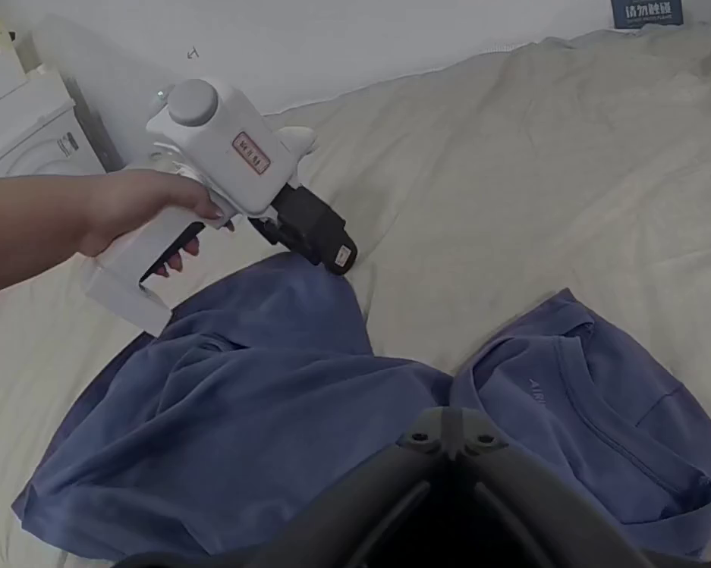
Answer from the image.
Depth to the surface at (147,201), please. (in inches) 11.4 inches
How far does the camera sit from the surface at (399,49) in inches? 38.8 inches
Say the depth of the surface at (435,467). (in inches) 3.4 inches
